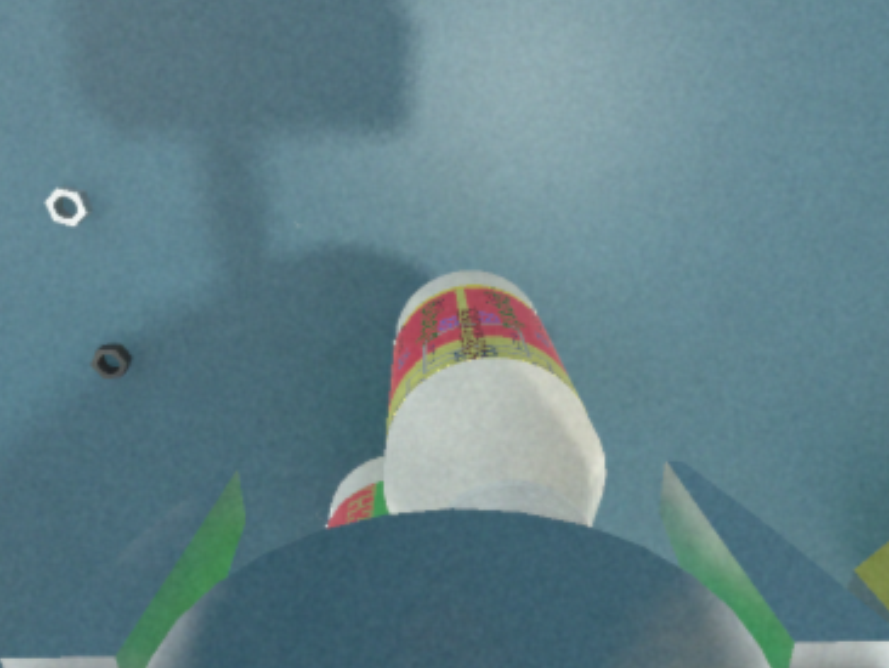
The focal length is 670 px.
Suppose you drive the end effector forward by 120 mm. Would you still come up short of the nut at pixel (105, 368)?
no
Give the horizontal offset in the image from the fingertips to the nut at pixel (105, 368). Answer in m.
left 0.108 m
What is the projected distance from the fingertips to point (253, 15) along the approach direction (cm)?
8.7 cm
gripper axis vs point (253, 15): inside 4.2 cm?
no
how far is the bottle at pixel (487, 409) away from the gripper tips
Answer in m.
0.019 m
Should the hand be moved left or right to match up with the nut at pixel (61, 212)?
left
